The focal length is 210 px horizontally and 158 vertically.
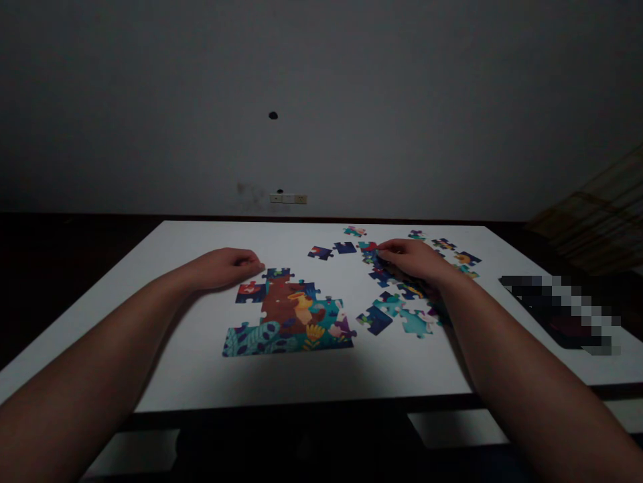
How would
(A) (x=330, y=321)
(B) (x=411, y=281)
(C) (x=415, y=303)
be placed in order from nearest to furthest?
(A) (x=330, y=321) → (C) (x=415, y=303) → (B) (x=411, y=281)

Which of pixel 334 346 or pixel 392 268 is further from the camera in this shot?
pixel 392 268

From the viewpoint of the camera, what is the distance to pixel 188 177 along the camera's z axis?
1.165 metres

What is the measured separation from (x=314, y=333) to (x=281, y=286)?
4.59 inches

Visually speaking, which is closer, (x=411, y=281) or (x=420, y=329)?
(x=420, y=329)

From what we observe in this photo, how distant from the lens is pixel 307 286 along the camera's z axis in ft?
1.256

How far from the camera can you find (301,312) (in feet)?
1.103

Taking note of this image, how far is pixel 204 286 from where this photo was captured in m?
0.320

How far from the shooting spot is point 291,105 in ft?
3.202

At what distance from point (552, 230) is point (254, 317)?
2.362 metres

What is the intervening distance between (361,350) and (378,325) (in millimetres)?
54

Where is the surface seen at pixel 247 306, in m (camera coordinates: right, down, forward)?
(-0.123, 0.141, 0.340)

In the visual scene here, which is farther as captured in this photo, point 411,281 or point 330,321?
point 411,281

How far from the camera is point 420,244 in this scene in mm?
379

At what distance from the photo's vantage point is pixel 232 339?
29.4 centimetres

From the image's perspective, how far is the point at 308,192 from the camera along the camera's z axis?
1.371 m

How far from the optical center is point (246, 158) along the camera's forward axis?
1.165m

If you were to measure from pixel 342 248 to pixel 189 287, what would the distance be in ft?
1.008

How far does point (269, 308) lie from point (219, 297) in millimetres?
91

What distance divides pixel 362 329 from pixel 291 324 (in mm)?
110

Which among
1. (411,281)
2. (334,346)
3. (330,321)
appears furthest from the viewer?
(411,281)

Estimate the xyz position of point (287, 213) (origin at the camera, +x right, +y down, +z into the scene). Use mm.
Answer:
(-260, -284, 1575)

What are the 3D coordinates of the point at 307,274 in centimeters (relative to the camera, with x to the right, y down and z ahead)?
(-2.8, 8.4, 40.6)
